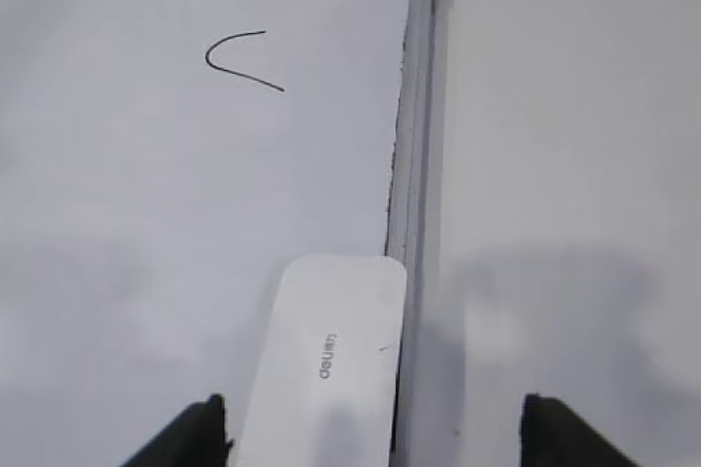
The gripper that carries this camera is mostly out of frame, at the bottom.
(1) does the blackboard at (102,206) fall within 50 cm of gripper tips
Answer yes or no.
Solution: yes
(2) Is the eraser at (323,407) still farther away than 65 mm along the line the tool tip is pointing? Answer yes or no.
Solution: yes
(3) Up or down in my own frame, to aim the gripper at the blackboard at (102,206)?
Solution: You'd move down.
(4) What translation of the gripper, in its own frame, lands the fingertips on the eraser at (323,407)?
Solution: The gripper should go 1.7 cm left, 8.4 cm down and 14.1 cm forward.
